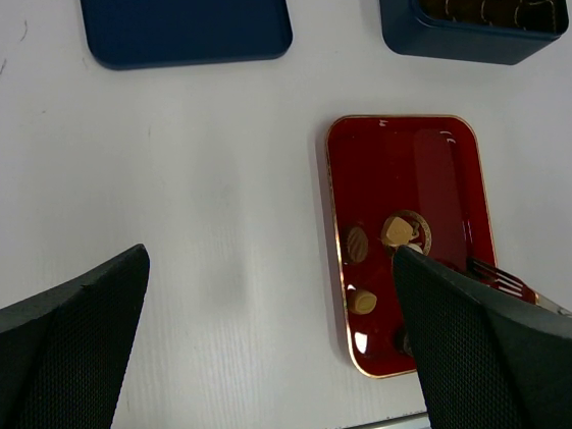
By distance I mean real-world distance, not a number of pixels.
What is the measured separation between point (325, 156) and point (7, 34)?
0.289 meters

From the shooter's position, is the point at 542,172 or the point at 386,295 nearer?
the point at 386,295

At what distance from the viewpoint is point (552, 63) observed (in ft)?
1.561

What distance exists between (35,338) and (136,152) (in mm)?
283

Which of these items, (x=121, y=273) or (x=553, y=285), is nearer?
(x=121, y=273)

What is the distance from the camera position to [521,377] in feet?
0.245

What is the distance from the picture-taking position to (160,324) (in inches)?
12.88

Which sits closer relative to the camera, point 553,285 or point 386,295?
point 386,295

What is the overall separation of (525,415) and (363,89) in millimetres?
371

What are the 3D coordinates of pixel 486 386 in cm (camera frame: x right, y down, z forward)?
(4.3, 3.7, 8.7)

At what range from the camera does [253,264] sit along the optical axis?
1.159ft

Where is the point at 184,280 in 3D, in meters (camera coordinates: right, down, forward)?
(-0.086, 0.056, 0.336)

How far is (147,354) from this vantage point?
322mm

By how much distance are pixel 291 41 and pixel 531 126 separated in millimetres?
292

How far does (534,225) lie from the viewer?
43.8 centimetres

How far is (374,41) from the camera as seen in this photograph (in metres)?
0.416

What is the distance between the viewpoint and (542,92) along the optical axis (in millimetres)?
466

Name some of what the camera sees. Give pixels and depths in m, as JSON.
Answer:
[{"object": "chocolate", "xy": [402, 229], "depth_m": 0.382}, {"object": "red tray", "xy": [402, 161], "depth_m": 0.404}, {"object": "blue box", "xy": [463, 43], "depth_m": 0.405}]
